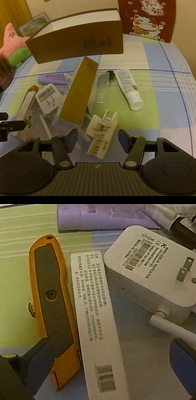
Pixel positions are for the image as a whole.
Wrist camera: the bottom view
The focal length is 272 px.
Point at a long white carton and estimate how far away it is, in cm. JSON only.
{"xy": [98, 326], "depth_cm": 18.6}
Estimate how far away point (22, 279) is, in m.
0.251
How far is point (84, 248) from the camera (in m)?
0.273
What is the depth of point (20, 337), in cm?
21.9
